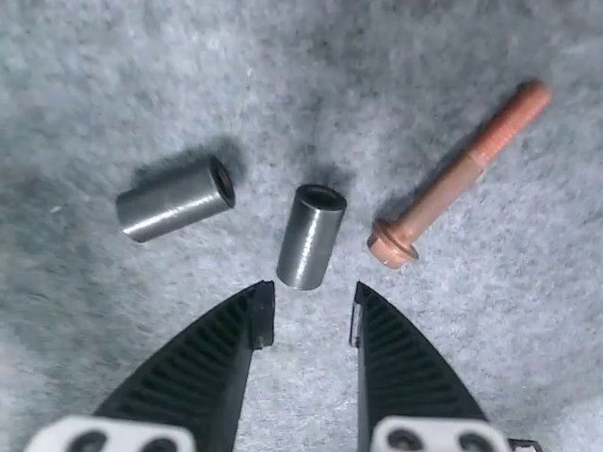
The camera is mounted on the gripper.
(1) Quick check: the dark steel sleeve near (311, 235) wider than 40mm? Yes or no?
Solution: no
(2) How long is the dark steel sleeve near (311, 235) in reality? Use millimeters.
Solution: 37mm end to end.
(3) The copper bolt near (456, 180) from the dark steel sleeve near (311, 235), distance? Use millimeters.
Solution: 51mm
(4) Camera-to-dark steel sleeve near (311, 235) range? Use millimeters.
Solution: The camera is 141mm from the dark steel sleeve near (311, 235).
